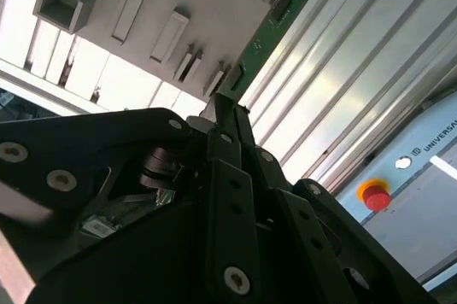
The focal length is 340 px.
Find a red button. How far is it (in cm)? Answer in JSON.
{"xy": [377, 199], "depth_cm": 38.7}
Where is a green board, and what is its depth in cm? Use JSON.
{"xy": [287, 5], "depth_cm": 17.0}
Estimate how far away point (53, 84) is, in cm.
38.6
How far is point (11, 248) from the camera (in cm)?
6.7
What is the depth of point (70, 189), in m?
0.07
